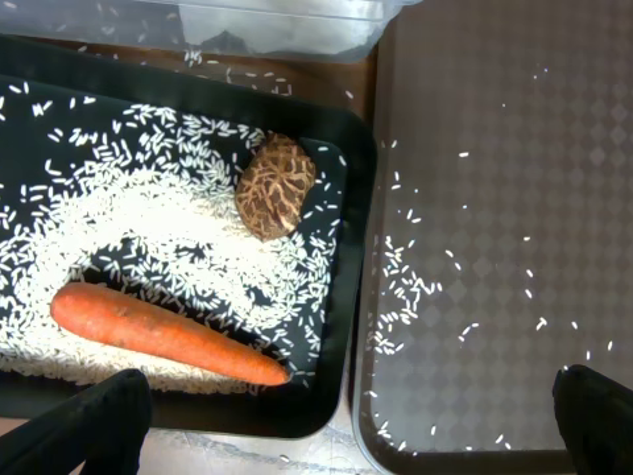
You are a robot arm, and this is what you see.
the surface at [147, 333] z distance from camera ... 244 millimetres
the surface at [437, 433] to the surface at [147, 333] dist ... 197 millimetres
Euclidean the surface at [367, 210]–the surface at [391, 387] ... 119 millimetres
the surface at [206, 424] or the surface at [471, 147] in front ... the surface at [206, 424]
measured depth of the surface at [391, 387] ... 282 millimetres
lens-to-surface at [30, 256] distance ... 262 millimetres
